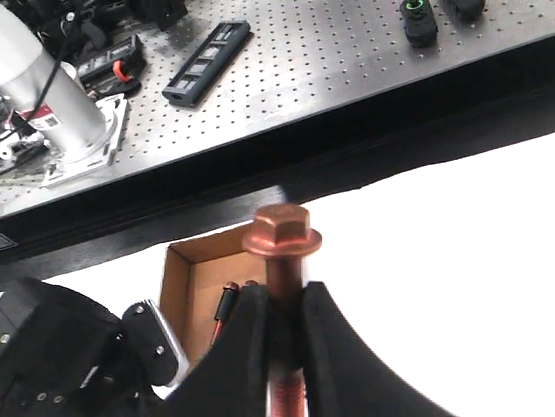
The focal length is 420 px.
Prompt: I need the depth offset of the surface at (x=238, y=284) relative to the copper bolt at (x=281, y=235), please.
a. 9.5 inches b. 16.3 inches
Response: b

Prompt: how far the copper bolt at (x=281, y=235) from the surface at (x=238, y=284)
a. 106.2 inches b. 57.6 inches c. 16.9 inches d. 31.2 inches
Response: c

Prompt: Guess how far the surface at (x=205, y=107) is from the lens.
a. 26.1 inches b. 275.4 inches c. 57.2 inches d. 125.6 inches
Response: a

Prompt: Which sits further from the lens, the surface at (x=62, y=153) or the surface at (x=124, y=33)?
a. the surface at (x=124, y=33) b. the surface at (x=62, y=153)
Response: a

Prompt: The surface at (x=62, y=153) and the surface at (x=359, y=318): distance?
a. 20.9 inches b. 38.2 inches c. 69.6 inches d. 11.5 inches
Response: a

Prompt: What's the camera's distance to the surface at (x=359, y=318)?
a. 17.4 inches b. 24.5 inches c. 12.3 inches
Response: a

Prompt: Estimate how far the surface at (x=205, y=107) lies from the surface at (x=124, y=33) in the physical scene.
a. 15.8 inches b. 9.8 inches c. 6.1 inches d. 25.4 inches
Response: a

